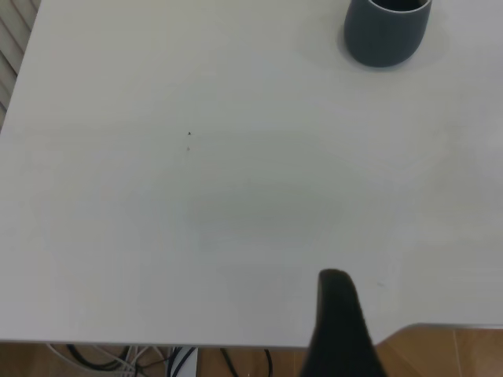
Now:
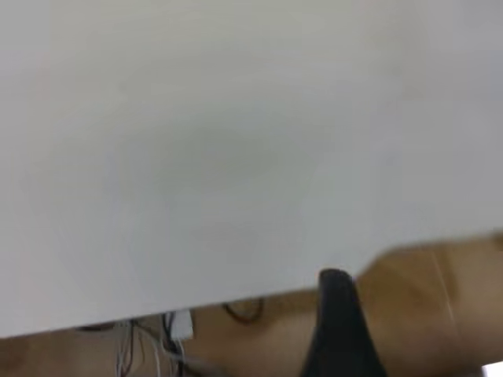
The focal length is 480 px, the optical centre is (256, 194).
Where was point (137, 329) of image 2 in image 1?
[141, 375]
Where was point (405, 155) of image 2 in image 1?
[443, 237]
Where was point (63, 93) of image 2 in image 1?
[132, 124]
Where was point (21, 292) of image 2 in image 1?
[50, 298]
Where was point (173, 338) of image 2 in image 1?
out of view
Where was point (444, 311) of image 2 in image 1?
out of view
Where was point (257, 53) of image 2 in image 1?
[314, 118]
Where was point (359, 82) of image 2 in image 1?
[407, 160]
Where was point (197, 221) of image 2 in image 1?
[229, 262]
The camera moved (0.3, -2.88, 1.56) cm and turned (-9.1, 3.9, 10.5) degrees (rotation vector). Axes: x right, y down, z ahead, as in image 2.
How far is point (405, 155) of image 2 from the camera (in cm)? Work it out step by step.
Same point in image 1: (443, 237)
Lens distortion: small
Without the rotation = (443, 237) rotated by (9.1, -3.9, -10.5) degrees = (405, 130)
Shift in y = 130 - 155 = -25 px
Pixels from centre = 130 - 194 = -64 px
Depth = (focal length × move down - pixels from centre × move ahead) / shift = (480 × (-2.88) - (-64) × 1.56) / (-25) = (-1382.4 - (-99.84)) / (-25) = -1282.56 / (-25) = 51.3 cm
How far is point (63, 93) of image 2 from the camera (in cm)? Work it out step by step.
Same point in image 1: (132, 124)
Lens distortion: small
Without the rotation = (132, 124) rotated by (9.1, -3.9, -10.5) degrees = (73, 70)
Shift in y = 70 - 93 = -23 px
Pixels from centre = 70 - 194 = -124 px
Depth = (focal length × move down - pixels from centre × move ahead) / shift = (480 × (-2.88) - (-124) × 1.56) / (-23) = (-1382.4 - (-193.44)) / (-23) = -1188.96 / (-23) = 51.7 cm
